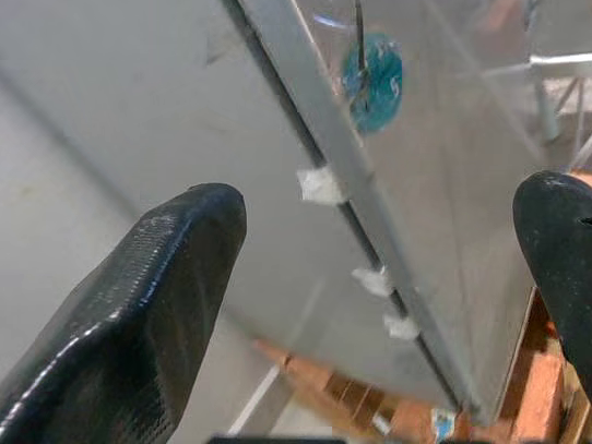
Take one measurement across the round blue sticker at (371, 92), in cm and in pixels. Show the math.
Physical span ≈ 7.3 cm
Edges: (371, 33), (371, 132)
Span in pixels = 132 − 33 = 99 px
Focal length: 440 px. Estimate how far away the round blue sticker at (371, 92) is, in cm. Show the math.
Distance from the camera = focal length × physical span ÷ span in pixels = 440 × 7.3 ÷ 99 = 32.4 cm
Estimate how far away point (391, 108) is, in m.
0.353
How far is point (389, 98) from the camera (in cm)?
34.9
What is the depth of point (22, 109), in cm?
58.2
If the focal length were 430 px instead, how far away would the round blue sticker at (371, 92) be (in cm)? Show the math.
Distance from the camera = focal length × physical span ÷ span in pixels = 430 × 7.3 ÷ 99 = 31.7 cm
